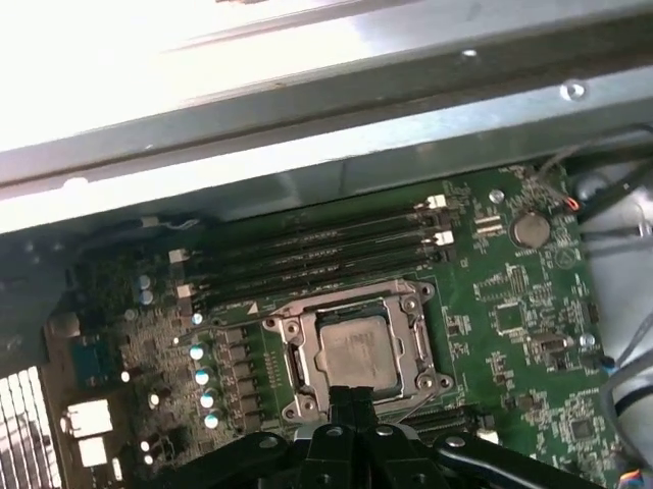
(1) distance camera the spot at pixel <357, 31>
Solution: 0.263 meters.
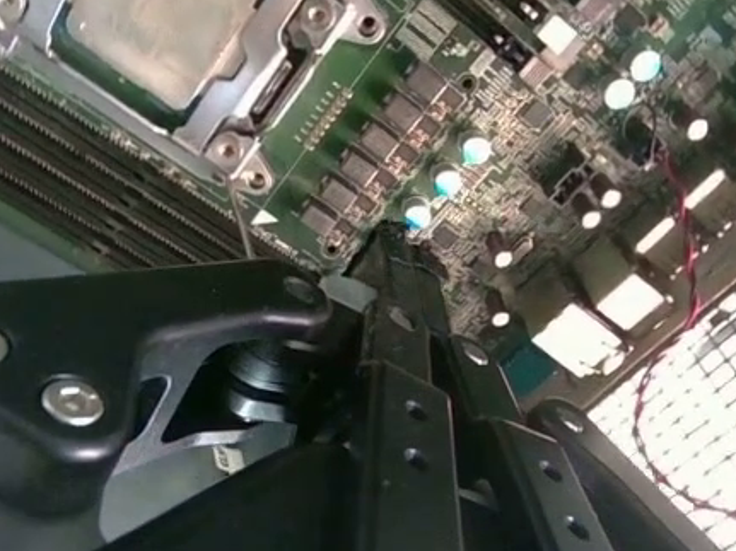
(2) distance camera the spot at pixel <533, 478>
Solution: 0.087 meters.
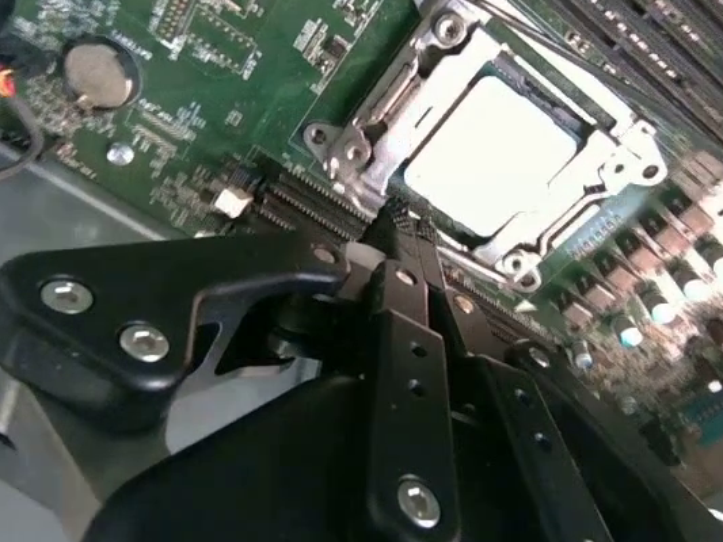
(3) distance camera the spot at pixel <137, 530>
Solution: 0.053 meters.
